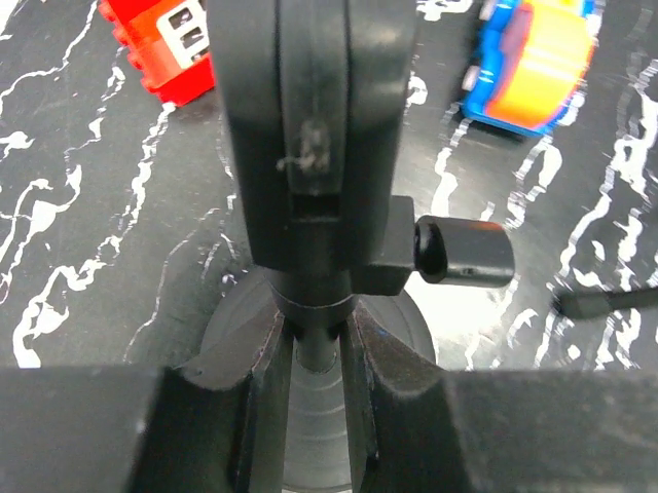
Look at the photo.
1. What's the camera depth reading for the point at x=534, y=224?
Approximately 25.8 cm.
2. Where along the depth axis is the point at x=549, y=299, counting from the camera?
Approximately 25.6 cm.
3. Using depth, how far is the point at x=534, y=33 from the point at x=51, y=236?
Approximately 29.3 cm.
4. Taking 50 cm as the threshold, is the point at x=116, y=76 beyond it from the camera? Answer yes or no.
No.
